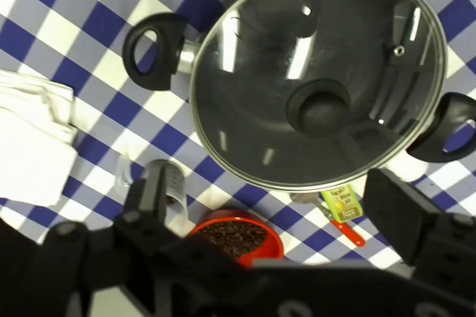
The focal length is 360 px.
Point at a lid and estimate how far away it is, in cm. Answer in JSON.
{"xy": [360, 73], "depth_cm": 42.9}
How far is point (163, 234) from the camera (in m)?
0.107
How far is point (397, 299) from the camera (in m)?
0.083
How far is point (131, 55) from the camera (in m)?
0.352
